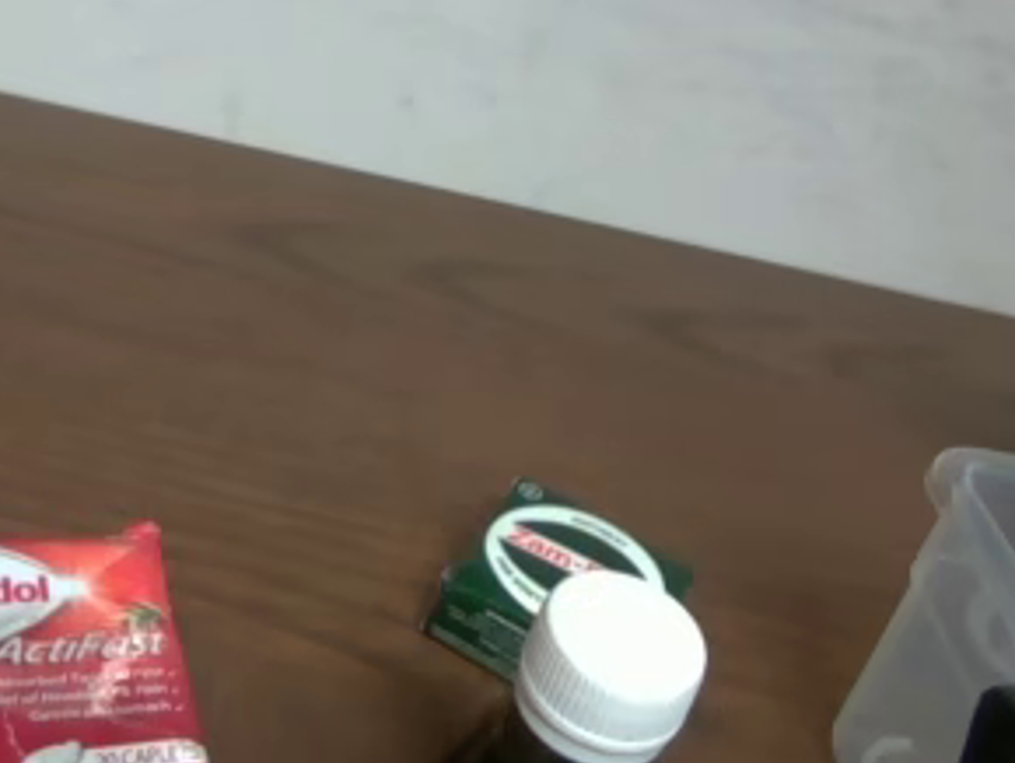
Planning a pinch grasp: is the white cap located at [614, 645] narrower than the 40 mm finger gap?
Yep.
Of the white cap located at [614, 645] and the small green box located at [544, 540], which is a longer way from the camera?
Farther: the small green box
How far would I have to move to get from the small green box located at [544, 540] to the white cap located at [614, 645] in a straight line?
Roughly 154 mm in a straight line.
